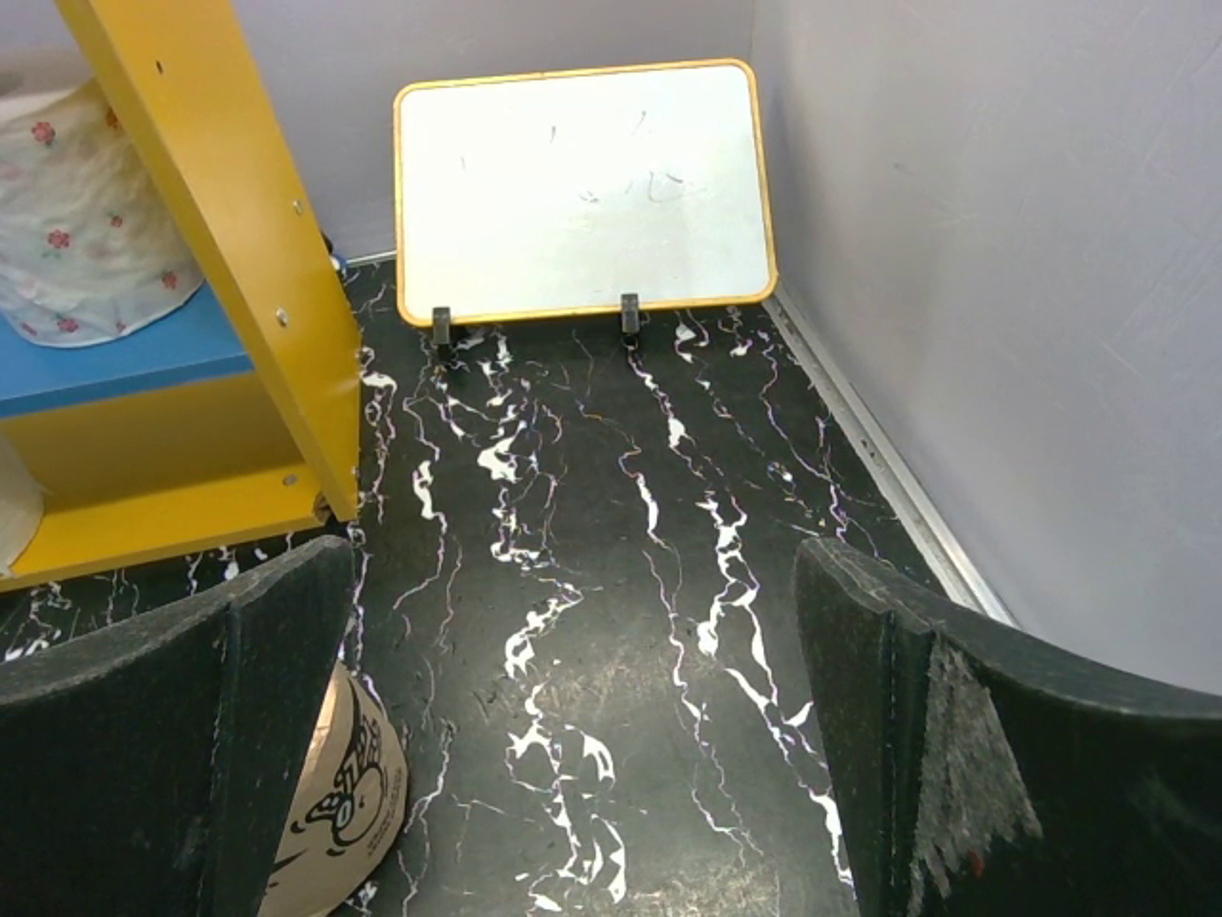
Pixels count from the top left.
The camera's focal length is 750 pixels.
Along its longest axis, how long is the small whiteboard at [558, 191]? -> roughly 295 mm
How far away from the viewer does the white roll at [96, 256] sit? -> roughly 371 mm
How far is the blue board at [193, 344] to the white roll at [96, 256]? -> roughly 59 mm
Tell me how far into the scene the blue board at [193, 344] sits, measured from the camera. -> roughly 395 mm
